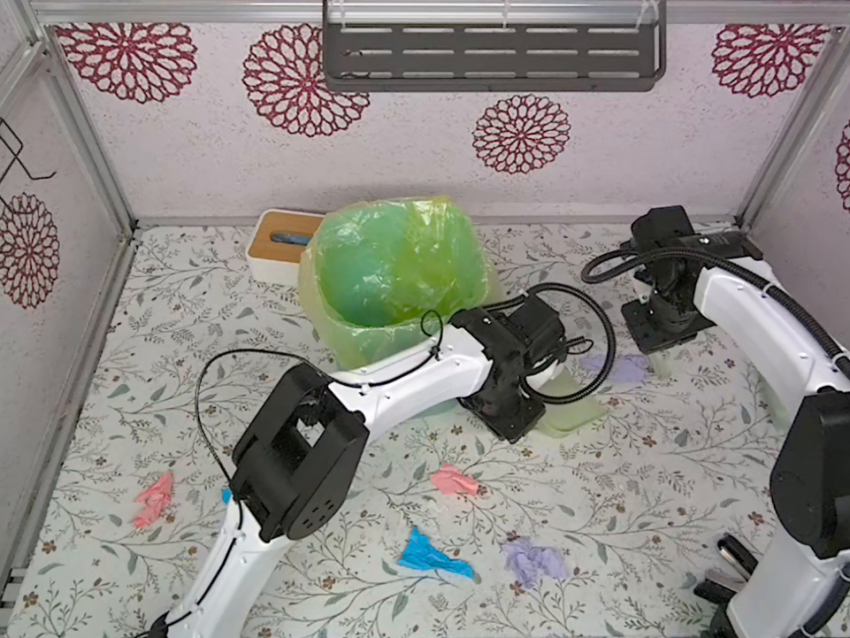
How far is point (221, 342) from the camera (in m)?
1.07
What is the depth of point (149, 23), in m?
0.97
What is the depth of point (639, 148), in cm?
116.1
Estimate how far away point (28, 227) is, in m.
0.97
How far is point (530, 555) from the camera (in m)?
0.85
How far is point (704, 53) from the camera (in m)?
1.02
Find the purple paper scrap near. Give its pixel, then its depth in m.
(530, 560), 0.837 m
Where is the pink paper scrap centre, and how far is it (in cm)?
(448, 479), 90.6 cm
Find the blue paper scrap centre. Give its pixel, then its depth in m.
(418, 550), 0.859 m
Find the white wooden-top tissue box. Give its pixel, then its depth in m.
(277, 241), 1.133 m
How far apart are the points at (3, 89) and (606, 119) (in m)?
0.91
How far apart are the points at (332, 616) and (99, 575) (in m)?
0.30
